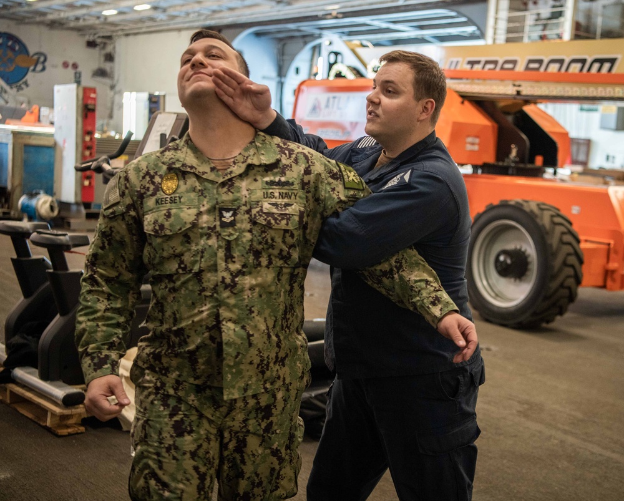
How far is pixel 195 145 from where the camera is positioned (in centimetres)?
168

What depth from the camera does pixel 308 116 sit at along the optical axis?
8438 mm

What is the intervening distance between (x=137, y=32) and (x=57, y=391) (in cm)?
2236

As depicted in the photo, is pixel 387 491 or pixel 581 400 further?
pixel 581 400

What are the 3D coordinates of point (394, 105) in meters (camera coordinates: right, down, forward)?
(0.22, -0.40, 1.95)

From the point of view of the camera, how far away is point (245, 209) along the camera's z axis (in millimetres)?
1631

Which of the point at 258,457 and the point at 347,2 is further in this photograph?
the point at 347,2

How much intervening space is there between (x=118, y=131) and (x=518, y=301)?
21.9m

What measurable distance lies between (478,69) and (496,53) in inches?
8.8

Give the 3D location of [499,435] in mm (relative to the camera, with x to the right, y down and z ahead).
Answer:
(1003, 988, 3820)

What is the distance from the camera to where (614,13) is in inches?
465

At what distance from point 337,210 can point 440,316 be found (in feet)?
1.19

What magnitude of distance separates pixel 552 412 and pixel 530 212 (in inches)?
87.2

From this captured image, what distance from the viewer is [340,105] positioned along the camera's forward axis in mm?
7957

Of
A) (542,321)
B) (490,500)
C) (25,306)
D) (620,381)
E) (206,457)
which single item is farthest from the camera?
(542,321)

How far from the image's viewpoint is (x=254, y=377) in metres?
1.62

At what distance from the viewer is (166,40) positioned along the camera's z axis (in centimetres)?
2270

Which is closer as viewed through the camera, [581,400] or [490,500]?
[490,500]

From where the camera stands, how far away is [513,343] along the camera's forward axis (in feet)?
18.5

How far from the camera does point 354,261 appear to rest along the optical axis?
5.79ft

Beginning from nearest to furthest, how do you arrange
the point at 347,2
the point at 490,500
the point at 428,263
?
the point at 428,263, the point at 490,500, the point at 347,2

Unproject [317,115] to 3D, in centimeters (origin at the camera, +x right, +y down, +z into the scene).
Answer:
(7, -156, 826)

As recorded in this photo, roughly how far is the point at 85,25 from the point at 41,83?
2.49m
